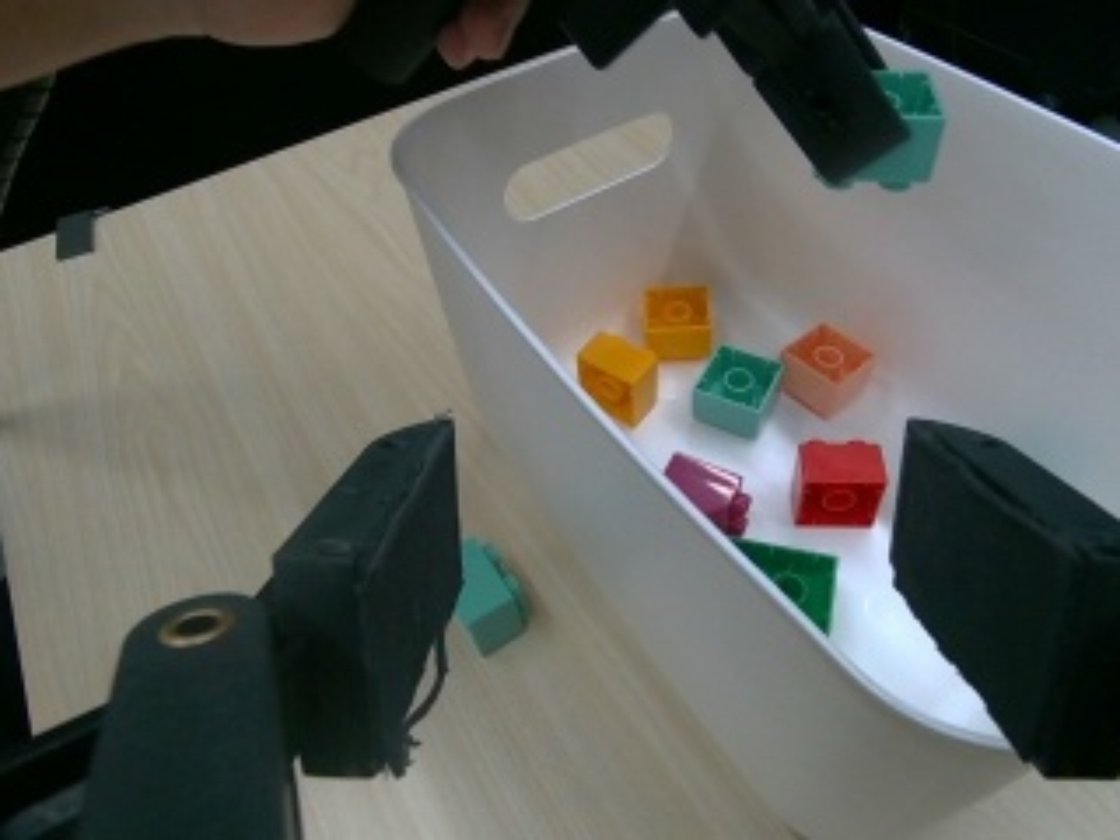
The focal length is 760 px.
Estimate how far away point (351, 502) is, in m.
0.081
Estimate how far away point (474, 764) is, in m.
0.266
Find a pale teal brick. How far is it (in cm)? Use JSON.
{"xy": [736, 386], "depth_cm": 34.5}
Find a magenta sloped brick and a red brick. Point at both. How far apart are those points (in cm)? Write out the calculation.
Magenta sloped brick: pixel (708, 488), depth ≈ 29.0 cm
Red brick: pixel (838, 481), depth ≈ 28.9 cm
Difference across the image ≈ 4.9 cm
Depth difference = 29.0 - 28.9 = 0.1 cm
Distance = sqrt(difference across the image^2 + depth difference^2) = sqrt(4.9^2 + 0.1^2) = 4.9 cm
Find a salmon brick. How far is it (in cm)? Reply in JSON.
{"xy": [827, 369], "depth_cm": 33.7}
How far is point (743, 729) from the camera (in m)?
0.214
